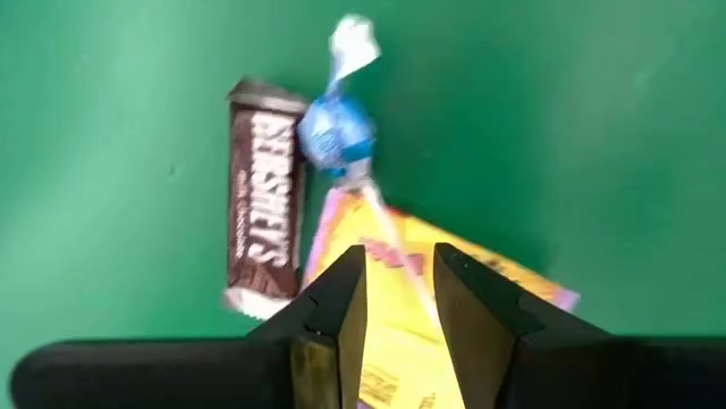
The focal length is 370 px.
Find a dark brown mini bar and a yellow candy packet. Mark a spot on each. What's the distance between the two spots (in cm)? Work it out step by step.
Dark brown mini bar: at (266, 108), depth ≈ 11.9 cm
Yellow candy packet: at (406, 375), depth ≈ 12.4 cm
Gap across the image ≈ 9.9 cm
Depth gap = 12.4 - 11.9 = 0.5 cm
Distance = sqrt(gap across the image^2 + depth gap^2) = sqrt(9.9^2 + 0.5^2) = 9.9 cm
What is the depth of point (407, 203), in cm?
12.4
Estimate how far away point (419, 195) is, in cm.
12.2
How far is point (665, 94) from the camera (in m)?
0.098
